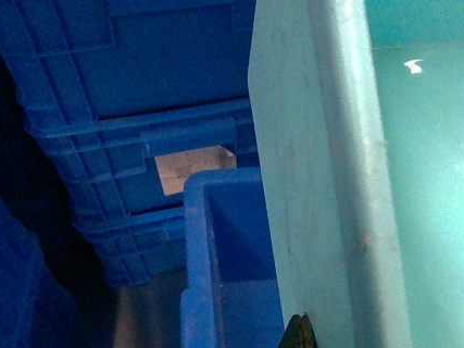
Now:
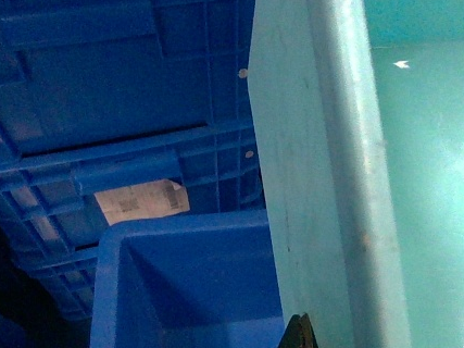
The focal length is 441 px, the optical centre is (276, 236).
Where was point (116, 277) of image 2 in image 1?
[205, 216]
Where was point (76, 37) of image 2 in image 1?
[165, 5]
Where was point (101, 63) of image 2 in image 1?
[181, 30]
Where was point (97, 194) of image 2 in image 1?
[157, 158]
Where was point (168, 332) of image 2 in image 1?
[224, 286]
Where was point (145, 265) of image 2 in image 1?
[218, 214]
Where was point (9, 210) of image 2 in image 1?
[80, 172]
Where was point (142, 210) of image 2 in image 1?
hidden
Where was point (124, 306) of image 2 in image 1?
[210, 242]
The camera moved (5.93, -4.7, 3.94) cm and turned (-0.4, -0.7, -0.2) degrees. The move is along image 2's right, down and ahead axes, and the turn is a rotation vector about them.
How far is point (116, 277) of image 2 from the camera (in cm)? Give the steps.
Same point in image 1: (205, 216)
Lens distortion: small
Corrected for the turn = (205, 216) rotated by (0.4, 0.7, 0.2) degrees = (211, 213)
Shift in x = 211 - 116 = 95 px
Pixels from centre = 211 - 276 = -65 px
Depth = (focal length × move right - pixels from centre × move ahead) / shift = (441 × 5.93 - (-65) × 3.94) / 95 = (2615.13 - (-256.1)) / 95 = 2871.23 / 95 = 30.2 cm
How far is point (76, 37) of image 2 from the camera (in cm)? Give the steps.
Same point in image 1: (165, 5)
Lens distortion: small
Corrected for the turn = (165, 5) rotated by (0.4, 0.7, 0.2) degrees = (171, 1)
Shift in x = 171 - 76 = 95 px
Pixels from centre = 171 - 276 = -105 px
Depth = (focal length × move right - pixels from centre × move ahead) / shift = (441 × 5.93 - (-105) × 3.94) / 95 = (2615.13 - (-413.7)) / 95 = 3028.83 / 95 = 31.9 cm
